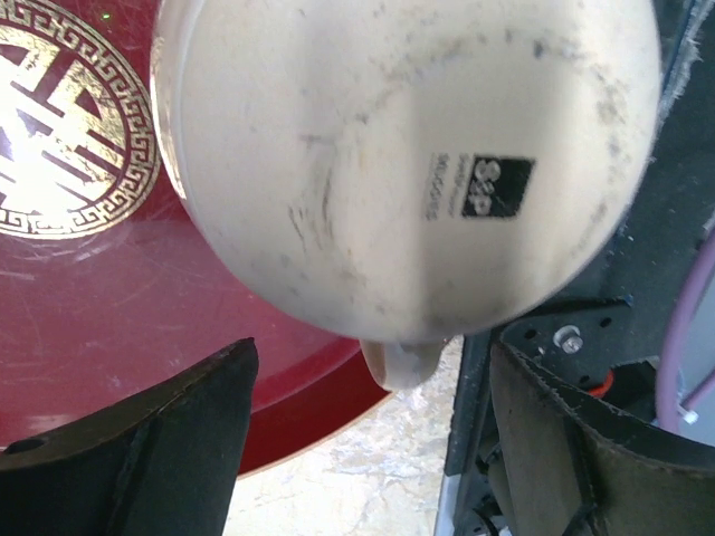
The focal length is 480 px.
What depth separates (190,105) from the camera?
0.245 feet

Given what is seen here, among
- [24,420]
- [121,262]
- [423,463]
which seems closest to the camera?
[121,262]

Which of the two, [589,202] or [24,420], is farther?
[24,420]

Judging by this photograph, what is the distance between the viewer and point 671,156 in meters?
0.178

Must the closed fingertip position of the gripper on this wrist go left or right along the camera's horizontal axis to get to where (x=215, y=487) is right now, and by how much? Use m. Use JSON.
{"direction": "left", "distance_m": 0.038}

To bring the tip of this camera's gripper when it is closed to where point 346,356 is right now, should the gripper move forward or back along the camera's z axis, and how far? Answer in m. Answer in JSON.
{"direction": "forward", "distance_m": 0.060}

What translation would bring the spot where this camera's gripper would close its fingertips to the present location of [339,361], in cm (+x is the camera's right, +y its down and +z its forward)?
(-1.3, 1.5, 6.2)

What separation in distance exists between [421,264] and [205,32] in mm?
48

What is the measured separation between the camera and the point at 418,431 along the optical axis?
0.858ft

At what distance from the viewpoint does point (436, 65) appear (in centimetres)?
6.7

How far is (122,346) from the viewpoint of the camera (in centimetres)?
18.6

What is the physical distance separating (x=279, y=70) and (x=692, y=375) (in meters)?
0.308

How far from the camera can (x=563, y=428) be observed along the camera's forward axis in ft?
0.265

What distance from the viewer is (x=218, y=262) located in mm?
173

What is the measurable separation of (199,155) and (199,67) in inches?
0.52

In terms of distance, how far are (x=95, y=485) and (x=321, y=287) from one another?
44 millimetres

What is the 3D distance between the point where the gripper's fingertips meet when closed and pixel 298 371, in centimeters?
7.2

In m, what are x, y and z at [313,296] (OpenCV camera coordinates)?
(-0.008, 0.005, 0.088)

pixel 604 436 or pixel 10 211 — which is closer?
pixel 604 436

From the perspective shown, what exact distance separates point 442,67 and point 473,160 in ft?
0.048

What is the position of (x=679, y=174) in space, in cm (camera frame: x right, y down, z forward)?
(13.1, -3.8, 18.4)

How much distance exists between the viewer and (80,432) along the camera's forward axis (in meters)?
0.084

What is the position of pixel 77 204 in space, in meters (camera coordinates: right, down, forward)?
(-0.085, -0.019, 0.153)

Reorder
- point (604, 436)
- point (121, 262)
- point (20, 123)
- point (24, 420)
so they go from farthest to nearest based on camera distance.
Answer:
1. point (24, 420)
2. point (121, 262)
3. point (20, 123)
4. point (604, 436)

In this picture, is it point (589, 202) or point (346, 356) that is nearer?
point (589, 202)

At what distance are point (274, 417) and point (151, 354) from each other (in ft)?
0.192

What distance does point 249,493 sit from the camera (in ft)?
0.861
